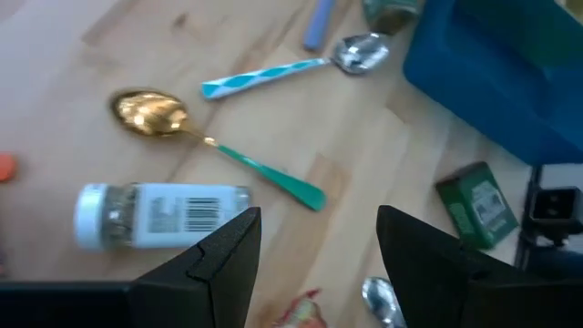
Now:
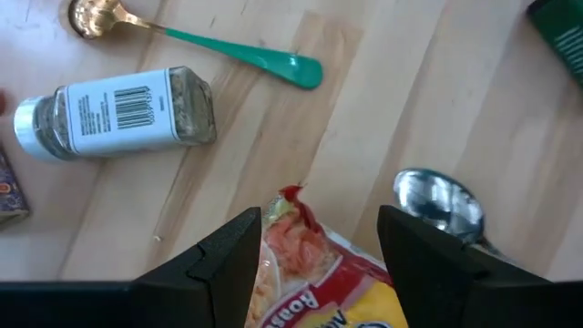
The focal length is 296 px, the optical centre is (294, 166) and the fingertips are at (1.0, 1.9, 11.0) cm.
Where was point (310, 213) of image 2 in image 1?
[319, 311]
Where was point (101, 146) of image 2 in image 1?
[164, 243]
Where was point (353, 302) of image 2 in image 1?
out of view
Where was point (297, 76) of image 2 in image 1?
[310, 201]
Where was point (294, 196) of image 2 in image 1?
[313, 298]
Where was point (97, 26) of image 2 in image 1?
[146, 123]
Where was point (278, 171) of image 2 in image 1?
[286, 273]
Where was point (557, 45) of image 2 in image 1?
[449, 208]
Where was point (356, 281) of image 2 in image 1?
out of view
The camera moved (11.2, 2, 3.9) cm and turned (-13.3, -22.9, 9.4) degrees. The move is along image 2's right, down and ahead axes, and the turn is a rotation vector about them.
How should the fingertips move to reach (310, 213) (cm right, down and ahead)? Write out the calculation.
In image 1: (319, 311)
Lens distortion: small
With the camera's turn undone = (319, 311) rotated by (13.3, 22.9, -9.4) degrees = (462, 230)
Shift in x = 462 - 310 = 152 px
Pixels from centre = 462 - 294 = 168 px
Depth = (focal length * move right - pixels from centre * move ahead) / shift = (296 * 11.2 - 168 * 3.9) / 152 = (3315.2 - 655.2) / 152 = 2660 / 152 = 17.5 cm
Right of the camera = (x - centre x) * depth / focal length = (310 - 294) * 17.5 / 296 = 0.9 cm
Down from the camera = (y - centre y) * depth / focal length = (213 - 166) * 17.5 / 296 = 2.8 cm
From the fingertips = (right, down, depth) - fingertips = (0.9, 2.8, 17.5) - (1.0, 1.9, 11.0) = (-0.1, 0.9, 6.5) cm
Is that point where the fingertips would close? no
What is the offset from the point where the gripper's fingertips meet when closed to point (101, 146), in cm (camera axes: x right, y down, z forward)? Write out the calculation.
In image 1: (164, 243)
Lens distortion: small
With the camera's turn undone = (164, 243) rotated by (13.3, 22.9, -9.4) degrees = (299, 178)
Shift in x = 299 - 101 = 198 px
Pixels from centre = 299 - 294 = 5 px
Depth = (focal length * move right - pixels from centre * move ahead) / shift = (296 * 11.2 - 5 * 3.9) / 198 = (3315.2 - 19.5) / 198 = 3295.7 / 198 = 16.6 cm
Right of the camera = (x - centre x) * depth / focal length = (101 - 294) * 16.6 / 296 = -10.8 cm
Down from the camera = (y - centre y) * depth / focal length = (146 - 166) * 16.6 / 296 = -1.1 cm
From the fingertips = (right, down, depth) - fingertips = (-10.8, -1.1, 16.6) - (1.0, 1.9, 11.0) = (-11.8, -3.0, 5.6) cm
Is that point where the fingertips would close? no
